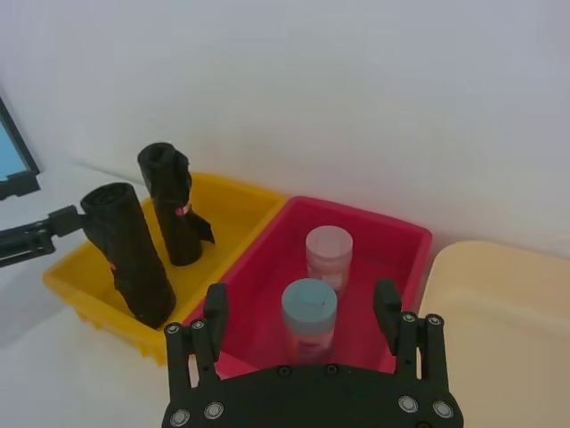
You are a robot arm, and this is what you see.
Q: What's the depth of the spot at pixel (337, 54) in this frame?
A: 352 millimetres
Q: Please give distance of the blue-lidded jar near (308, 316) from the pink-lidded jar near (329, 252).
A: 83 millimetres
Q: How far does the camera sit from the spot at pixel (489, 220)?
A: 373 millimetres
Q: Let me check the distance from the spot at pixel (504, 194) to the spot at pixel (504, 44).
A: 144 millimetres
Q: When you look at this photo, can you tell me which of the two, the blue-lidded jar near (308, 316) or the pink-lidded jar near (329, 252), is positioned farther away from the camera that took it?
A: the pink-lidded jar
